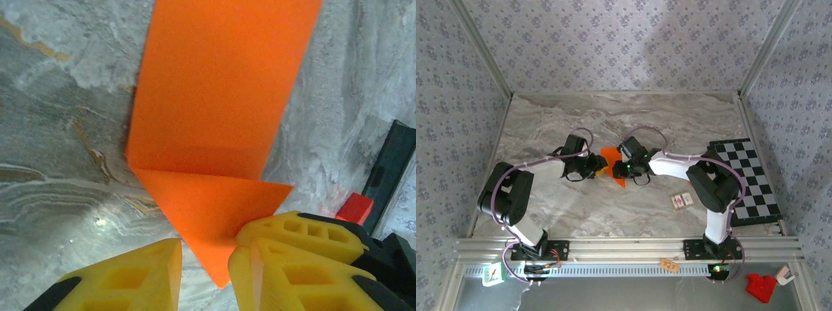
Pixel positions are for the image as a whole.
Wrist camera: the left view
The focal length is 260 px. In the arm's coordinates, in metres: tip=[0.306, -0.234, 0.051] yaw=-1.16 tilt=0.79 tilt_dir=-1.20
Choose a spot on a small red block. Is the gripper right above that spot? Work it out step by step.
Small red block: pixel (354, 208)
Going straight down, the gripper lands at: (163, 210)
Error right in the picture ≈ 0.311 m
Error up in the picture ≈ -0.170 m
Picture right, in the arm's axes = (cos(yaw), sin(yaw)) = (cos(-1.16), sin(-1.16)) = (0.399, -0.917)
Picture up, in the arm's axes = (-sin(yaw), cos(yaw)) = (0.917, 0.399)
Move = error right × picture right + error up × picture up = 0.311 × (0.399, -0.917) + (-0.170) × (0.917, 0.399) = (-0.032, -0.353) m
Goal = tip + move = (0.306, -0.234) + (-0.032, -0.353) = (0.274, -0.587) m
Length of the move = √((-0.032)² + (-0.353)²) = 0.354 m
Lined up (within 0.02 m)? 0.354 ≥ 0.02, so no
